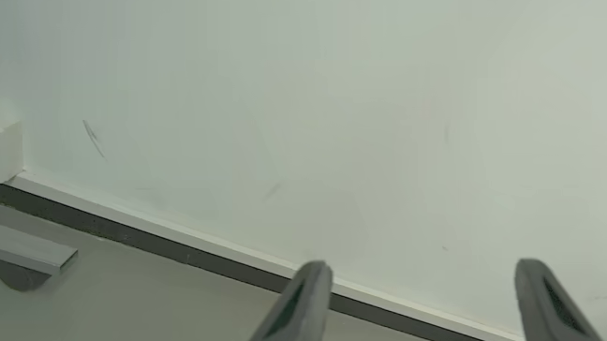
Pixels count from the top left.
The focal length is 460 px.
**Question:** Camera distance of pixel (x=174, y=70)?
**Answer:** 0.683m

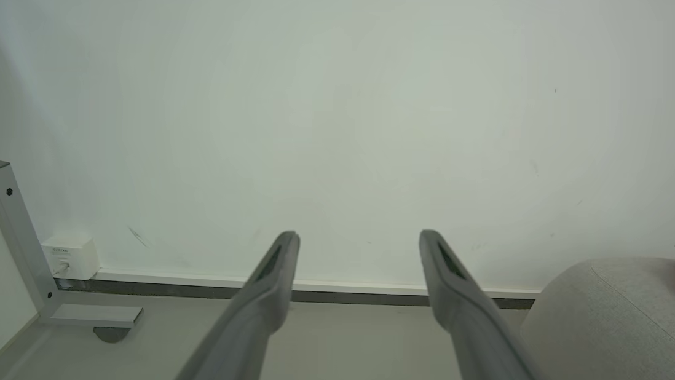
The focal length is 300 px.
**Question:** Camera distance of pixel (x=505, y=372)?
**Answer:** 0.056m

